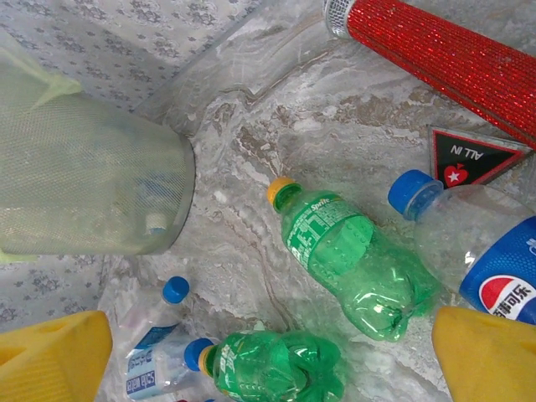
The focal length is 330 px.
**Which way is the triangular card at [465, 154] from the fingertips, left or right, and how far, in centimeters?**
13.2 to the right

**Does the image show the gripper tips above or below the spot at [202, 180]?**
below

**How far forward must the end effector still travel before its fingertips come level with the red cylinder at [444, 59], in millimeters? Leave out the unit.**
159

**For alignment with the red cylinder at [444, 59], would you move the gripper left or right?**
right

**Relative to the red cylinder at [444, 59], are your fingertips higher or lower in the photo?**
lower

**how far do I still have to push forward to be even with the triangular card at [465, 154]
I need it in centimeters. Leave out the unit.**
14.2

